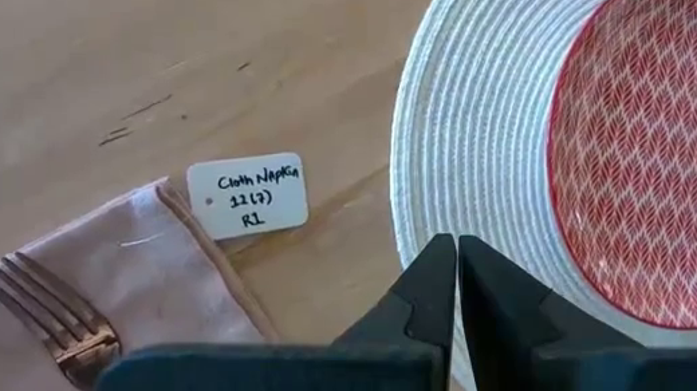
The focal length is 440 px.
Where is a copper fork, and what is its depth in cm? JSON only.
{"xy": [48, 314], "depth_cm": 18.3}
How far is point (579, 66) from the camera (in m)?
0.235
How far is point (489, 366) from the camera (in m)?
0.078
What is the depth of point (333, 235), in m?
0.216
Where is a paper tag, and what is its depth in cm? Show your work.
Pixel: (247, 194)
Opposite edges: (191, 204), (306, 186)
Span in pixels = √((306 - 191)² + (204 - 186)²) = 116 px
Physical span ≈ 5.2 cm
Distance = focal length × physical span / span in pixels = 440 × 5.2 / 116 = 19.7 cm
